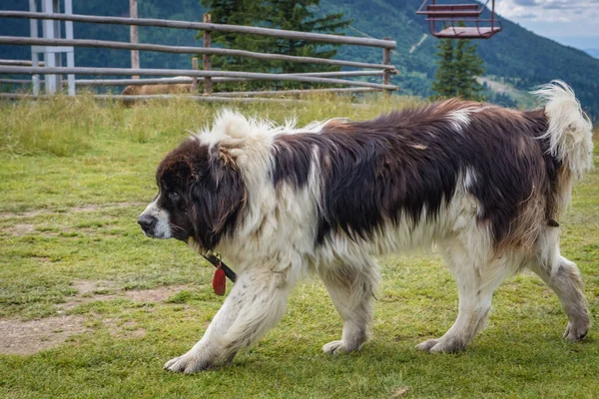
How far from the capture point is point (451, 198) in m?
4.26

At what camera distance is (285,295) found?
4262 millimetres

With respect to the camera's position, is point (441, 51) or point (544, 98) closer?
point (544, 98)

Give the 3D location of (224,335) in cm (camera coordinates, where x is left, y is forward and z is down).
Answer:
(44, 414, 80)

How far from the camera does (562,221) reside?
7.80 meters

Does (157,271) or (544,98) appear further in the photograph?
(157,271)

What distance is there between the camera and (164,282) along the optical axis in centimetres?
586

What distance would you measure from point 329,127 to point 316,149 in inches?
12.3

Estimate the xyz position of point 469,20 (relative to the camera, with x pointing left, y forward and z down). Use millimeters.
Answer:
(-3605, 14984, -3796)

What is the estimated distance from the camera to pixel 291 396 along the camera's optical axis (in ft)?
12.6

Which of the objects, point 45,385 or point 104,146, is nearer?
point 45,385

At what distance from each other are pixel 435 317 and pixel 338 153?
1.65 metres

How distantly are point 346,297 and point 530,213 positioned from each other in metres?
1.28

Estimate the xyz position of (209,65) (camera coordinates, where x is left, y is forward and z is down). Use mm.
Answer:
(2085, 16328, -3099)

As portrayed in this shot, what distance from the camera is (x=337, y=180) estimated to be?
13.9 feet

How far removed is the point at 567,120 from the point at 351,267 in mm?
1597

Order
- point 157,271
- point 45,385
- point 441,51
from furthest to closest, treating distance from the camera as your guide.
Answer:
1. point 441,51
2. point 157,271
3. point 45,385

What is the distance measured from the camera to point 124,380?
13.3 ft

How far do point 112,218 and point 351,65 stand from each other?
43.8 feet

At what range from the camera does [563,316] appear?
5.12m

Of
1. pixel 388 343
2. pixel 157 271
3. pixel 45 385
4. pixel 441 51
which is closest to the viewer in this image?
pixel 45 385

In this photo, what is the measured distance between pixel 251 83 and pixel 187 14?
47.4 m

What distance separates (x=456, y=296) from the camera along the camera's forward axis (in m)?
5.65
